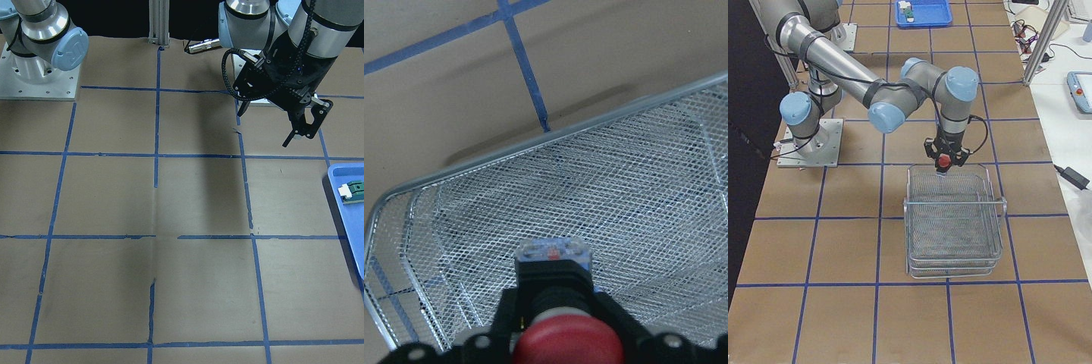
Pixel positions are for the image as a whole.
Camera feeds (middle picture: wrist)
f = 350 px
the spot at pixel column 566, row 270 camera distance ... 159 millimetres
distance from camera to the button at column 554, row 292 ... 148 millimetres
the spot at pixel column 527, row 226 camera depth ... 367 millimetres
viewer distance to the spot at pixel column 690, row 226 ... 369 millimetres
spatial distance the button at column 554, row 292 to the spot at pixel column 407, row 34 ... 298 millimetres
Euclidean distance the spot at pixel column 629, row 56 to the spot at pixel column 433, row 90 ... 195 millimetres
